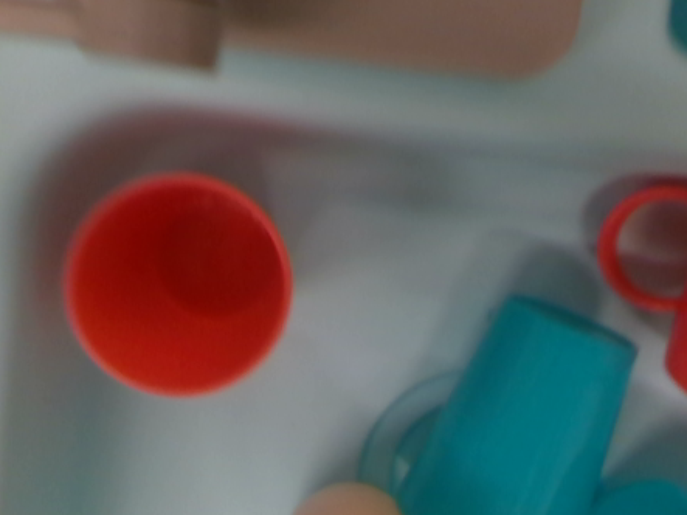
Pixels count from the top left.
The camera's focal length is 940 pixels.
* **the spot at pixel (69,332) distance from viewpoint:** 19 centimeters
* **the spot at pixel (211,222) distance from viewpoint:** 22 centimeters
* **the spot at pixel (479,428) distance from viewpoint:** 20 centimeters
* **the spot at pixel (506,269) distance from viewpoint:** 23 centimeters
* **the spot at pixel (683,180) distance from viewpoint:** 21 centimeters
